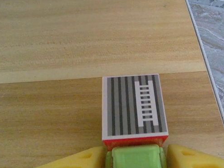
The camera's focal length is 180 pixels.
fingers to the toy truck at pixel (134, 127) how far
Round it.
3 centimeters
